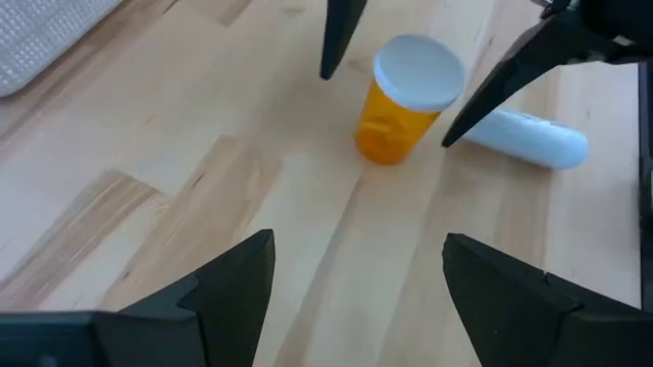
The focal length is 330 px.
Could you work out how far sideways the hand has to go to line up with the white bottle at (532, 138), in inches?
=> Right: 4.7 in.
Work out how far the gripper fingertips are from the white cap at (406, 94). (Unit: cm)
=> Roughly 7.6 cm.
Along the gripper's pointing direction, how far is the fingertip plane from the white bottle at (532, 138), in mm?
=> Roughly 111 mm.
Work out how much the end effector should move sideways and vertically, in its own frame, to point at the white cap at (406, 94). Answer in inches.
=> Right: 1.0 in / up: 1.7 in.
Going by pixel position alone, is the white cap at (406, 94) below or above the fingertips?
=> Above.
